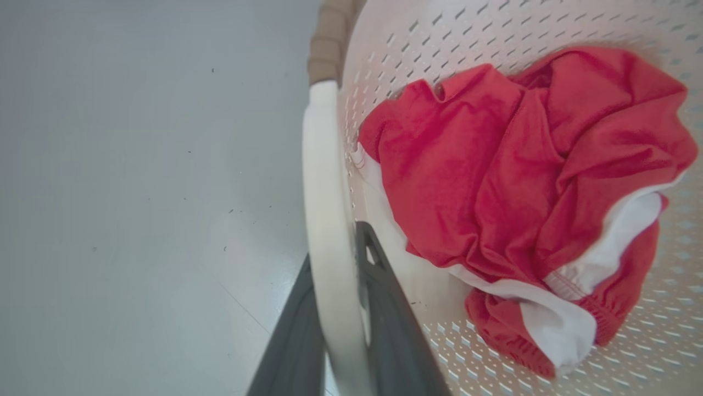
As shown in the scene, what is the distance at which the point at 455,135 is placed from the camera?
0.194 metres

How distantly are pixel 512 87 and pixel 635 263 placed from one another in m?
0.129

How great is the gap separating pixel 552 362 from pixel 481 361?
0.148ft

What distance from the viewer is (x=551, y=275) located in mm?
169

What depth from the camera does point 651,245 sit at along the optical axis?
143mm

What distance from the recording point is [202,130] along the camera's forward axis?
0.732ft

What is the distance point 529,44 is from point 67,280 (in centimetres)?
39.8

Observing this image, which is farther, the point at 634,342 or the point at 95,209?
the point at 95,209

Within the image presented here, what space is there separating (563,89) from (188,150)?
0.926ft

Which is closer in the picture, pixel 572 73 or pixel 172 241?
pixel 572 73

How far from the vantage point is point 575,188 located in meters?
0.162

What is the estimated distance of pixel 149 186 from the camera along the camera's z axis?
22.1cm

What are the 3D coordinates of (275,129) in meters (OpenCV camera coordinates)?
(-0.061, -0.050, 0.224)

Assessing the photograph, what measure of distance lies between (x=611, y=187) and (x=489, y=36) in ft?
0.374

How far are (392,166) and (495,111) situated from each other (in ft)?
0.270

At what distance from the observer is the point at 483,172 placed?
197 mm

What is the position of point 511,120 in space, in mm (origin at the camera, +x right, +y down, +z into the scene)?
(112, -48, 185)

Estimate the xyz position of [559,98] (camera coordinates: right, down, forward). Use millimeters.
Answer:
(139, -61, 174)

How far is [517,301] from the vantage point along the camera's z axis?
0.156 metres

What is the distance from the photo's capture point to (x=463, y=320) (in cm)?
20.5
